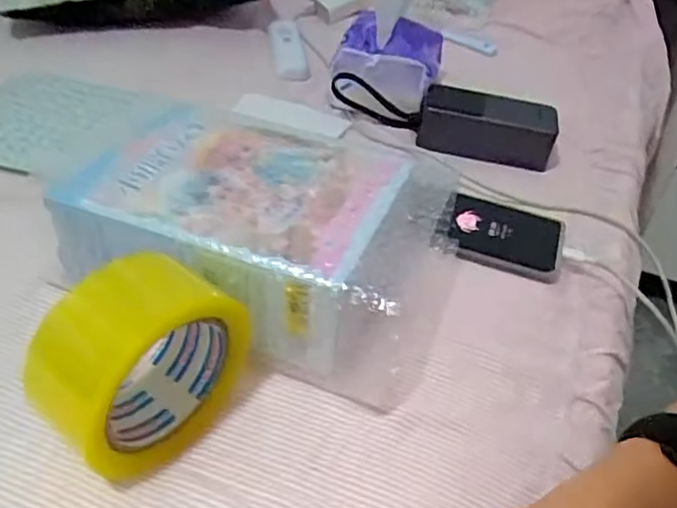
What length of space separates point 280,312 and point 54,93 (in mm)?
410

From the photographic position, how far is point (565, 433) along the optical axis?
40.5cm

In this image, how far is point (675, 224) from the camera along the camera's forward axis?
1048 mm

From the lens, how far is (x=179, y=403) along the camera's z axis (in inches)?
14.71

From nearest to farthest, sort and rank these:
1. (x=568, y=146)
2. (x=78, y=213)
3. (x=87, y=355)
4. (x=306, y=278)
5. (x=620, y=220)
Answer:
(x=87, y=355) < (x=306, y=278) < (x=78, y=213) < (x=620, y=220) < (x=568, y=146)

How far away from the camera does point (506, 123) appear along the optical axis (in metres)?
0.614

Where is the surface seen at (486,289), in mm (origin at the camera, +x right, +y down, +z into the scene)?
(112, 27, 480)

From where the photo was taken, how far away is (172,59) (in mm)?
798

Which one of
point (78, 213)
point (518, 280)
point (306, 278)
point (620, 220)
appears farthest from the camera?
point (620, 220)

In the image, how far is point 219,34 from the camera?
0.788m

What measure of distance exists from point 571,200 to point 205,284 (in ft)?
1.267

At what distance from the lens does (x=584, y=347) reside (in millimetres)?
468

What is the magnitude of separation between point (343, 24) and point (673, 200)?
61.6 centimetres

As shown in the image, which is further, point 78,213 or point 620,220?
point 620,220

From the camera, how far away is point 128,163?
0.430 meters

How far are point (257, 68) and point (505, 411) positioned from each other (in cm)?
59.2

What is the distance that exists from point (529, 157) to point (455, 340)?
0.875 ft

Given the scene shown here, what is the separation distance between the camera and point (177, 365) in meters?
0.382

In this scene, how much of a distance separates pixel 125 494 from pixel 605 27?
0.809 meters

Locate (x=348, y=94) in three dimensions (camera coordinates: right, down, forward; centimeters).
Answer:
(1.0, -16.2, 64.2)

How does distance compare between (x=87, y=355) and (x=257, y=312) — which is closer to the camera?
(x=87, y=355)

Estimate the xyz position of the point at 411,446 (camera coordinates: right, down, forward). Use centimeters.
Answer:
(4.3, 11.4, 37.3)
